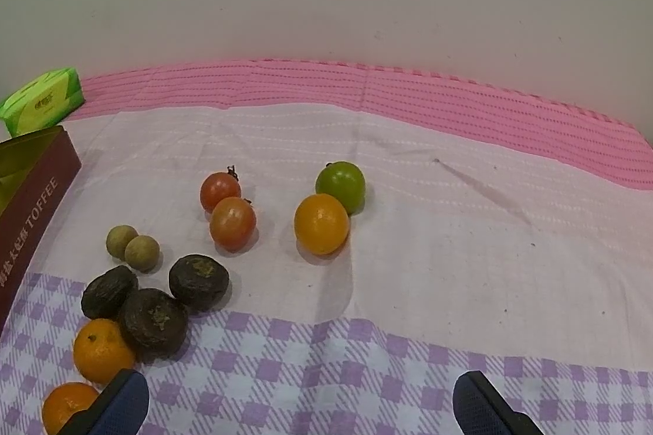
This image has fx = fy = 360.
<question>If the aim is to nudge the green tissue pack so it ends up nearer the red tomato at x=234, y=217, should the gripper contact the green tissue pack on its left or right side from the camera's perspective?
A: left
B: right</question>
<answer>A: left</answer>
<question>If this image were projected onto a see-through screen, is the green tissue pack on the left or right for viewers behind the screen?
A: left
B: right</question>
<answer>B: right</answer>
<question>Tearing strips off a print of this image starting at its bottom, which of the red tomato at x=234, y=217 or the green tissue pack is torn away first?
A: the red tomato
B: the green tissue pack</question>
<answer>A: the red tomato</answer>
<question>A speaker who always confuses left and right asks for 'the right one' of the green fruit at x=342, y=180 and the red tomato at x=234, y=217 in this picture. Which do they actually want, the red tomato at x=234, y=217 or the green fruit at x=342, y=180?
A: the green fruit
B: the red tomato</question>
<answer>B: the red tomato</answer>
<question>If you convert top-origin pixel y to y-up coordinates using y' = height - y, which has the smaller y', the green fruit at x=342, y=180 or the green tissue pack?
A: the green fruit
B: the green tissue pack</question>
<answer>A: the green fruit</answer>
